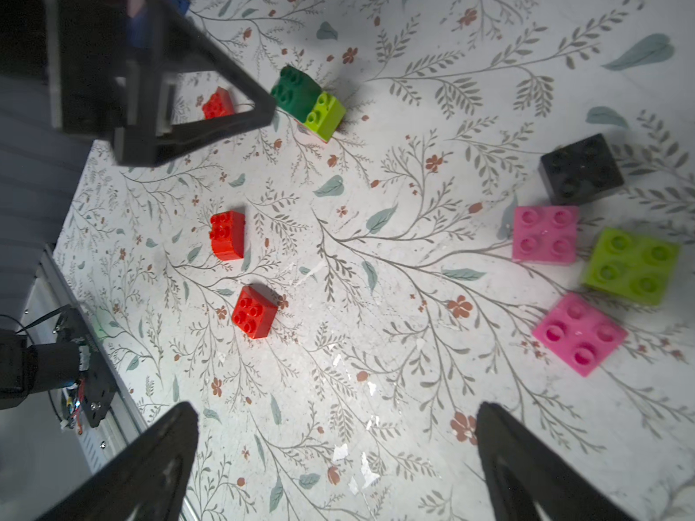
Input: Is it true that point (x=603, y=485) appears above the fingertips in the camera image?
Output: no
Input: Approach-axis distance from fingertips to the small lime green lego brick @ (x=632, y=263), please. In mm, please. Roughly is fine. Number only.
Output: 77
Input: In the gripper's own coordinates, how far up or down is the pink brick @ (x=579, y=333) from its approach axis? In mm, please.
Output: 24 down
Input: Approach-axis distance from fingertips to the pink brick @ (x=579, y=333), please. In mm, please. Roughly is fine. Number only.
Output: 66
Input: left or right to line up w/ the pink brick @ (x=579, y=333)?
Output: right
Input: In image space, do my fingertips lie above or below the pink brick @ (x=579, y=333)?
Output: below
